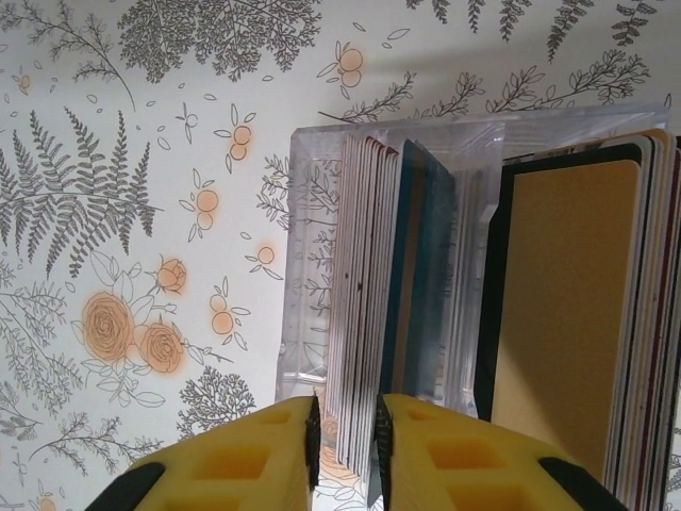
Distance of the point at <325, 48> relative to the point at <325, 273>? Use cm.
My estimate is 9.9 cm.

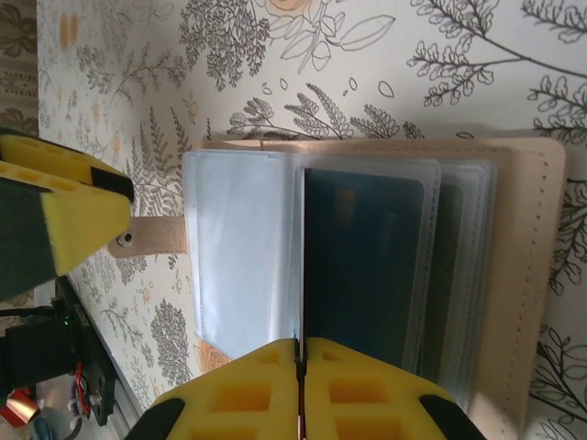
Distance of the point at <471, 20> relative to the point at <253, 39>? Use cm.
My estimate is 9.3 cm.

